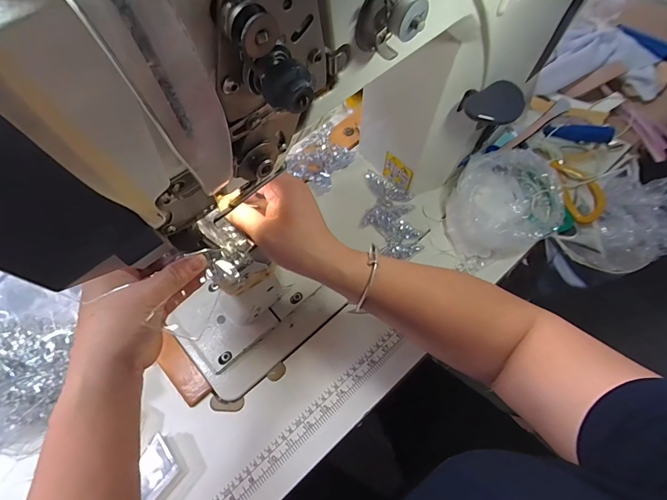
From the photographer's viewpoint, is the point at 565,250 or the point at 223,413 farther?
the point at 565,250

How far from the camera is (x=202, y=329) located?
47.5 cm

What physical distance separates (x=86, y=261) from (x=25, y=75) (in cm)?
10.2

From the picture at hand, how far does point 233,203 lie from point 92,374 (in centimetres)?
15.1

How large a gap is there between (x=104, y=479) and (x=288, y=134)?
251mm

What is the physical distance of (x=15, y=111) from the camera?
4.86 inches

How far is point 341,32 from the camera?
0.194 meters

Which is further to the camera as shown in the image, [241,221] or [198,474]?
[198,474]

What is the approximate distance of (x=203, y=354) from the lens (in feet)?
1.524

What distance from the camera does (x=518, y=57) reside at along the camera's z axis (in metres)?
0.467

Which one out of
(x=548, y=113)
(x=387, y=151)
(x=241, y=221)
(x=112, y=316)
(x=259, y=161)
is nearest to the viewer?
(x=259, y=161)

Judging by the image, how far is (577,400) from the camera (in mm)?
269

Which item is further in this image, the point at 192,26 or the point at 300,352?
the point at 300,352

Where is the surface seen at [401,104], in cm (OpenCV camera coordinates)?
(7.9, -17.0, 43.9)

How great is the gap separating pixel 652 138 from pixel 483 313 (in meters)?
0.520

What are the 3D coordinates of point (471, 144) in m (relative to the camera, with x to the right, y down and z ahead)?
(0.188, -0.144, 0.512)

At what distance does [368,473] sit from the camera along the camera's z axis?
59.0 centimetres

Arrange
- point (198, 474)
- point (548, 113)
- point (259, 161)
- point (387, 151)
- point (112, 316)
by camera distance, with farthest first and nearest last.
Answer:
point (548, 113)
point (387, 151)
point (198, 474)
point (112, 316)
point (259, 161)

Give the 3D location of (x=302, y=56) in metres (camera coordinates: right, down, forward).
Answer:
(-0.015, -0.097, 0.188)

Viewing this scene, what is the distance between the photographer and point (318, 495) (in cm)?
57.1

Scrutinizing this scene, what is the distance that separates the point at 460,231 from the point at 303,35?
38.5 cm

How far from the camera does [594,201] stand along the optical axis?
1.709 ft

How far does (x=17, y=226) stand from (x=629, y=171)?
2.451 ft
